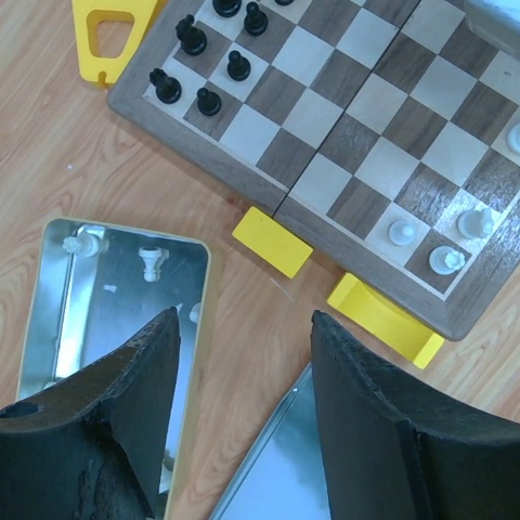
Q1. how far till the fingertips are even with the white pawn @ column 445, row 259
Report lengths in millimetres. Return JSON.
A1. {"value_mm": 94}

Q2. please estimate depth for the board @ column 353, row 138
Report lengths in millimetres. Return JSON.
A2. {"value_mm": 301}

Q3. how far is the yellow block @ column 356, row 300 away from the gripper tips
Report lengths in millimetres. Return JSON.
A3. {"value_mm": 175}

